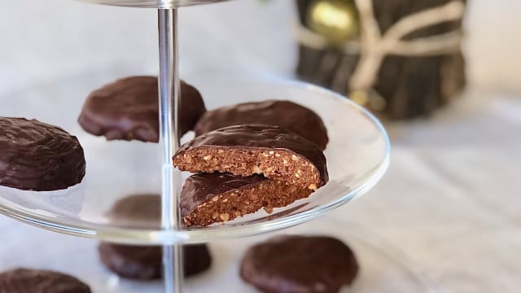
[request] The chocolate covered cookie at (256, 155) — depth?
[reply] About 55.5 cm.
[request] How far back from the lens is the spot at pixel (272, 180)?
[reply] The depth is 55.8 cm.
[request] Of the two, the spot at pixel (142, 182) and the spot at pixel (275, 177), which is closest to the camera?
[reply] I'd say the spot at pixel (275, 177).
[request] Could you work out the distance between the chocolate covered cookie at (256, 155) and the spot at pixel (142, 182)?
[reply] Straight line: 14.6 cm.
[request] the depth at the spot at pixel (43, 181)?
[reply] 56.7 cm or so.
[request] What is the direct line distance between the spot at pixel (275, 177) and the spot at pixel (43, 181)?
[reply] 10.8 cm or so.
